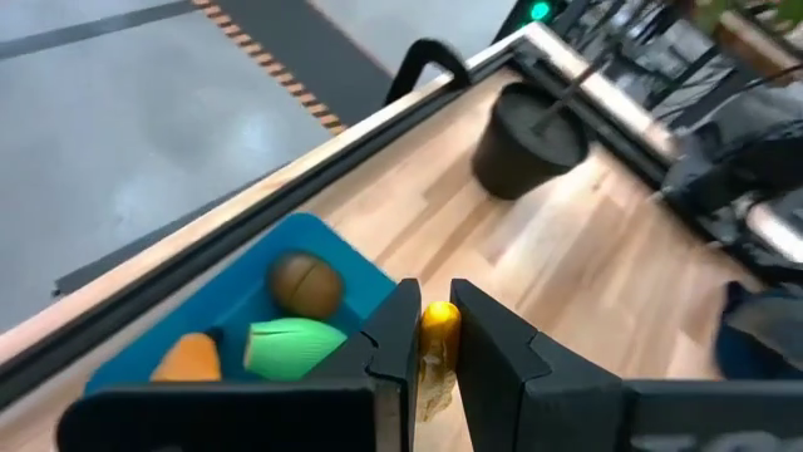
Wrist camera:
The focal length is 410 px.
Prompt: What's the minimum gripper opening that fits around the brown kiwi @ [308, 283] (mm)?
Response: 58 mm

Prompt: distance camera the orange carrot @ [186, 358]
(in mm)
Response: 270 mm

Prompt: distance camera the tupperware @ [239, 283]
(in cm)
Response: 31.1 cm

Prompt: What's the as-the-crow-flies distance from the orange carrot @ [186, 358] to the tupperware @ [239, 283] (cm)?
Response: 6.4 cm

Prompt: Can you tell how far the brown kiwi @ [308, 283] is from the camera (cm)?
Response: 31.7 cm

